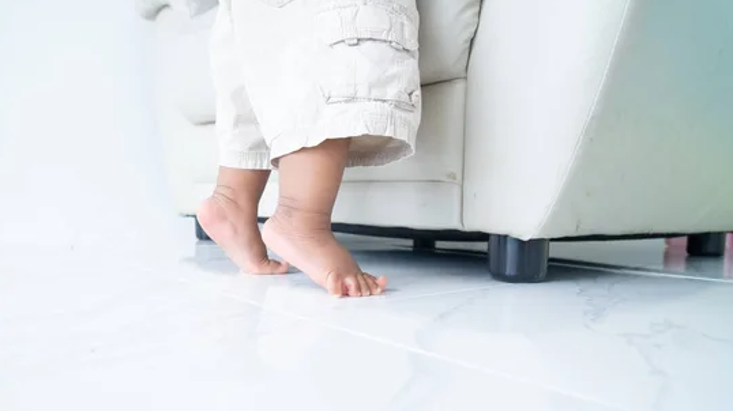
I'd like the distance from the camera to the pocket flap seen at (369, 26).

78.2 centimetres

